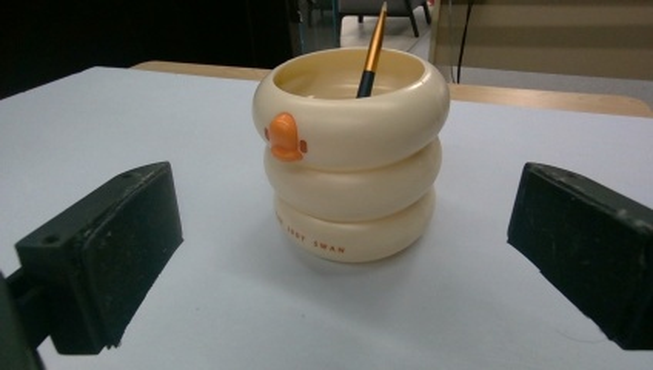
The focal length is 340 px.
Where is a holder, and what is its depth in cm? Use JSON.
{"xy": [350, 154], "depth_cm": 14.7}
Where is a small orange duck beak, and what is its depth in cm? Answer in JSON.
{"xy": [285, 139], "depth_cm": 14.6}
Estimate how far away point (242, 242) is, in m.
0.22
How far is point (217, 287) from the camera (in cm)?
19.2
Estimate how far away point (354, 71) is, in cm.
20.9
